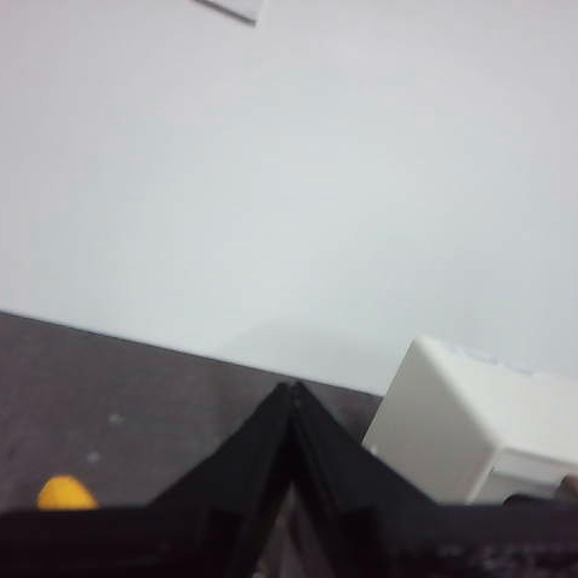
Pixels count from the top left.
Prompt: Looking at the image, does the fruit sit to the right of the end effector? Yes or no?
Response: no

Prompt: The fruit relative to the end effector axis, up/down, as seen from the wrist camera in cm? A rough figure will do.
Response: down: 25 cm

